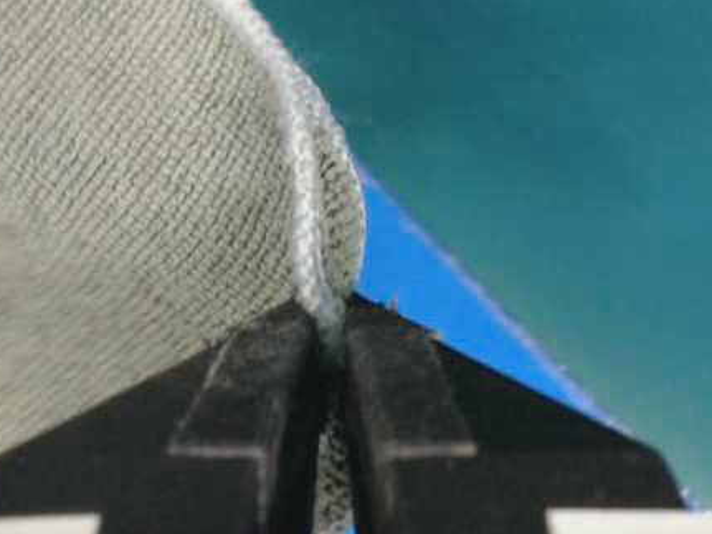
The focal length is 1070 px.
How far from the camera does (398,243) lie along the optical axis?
11.16 inches

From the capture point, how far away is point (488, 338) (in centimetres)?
28.4

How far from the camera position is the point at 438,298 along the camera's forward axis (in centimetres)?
28.3

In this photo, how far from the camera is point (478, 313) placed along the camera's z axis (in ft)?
0.94

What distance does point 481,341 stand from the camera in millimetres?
284
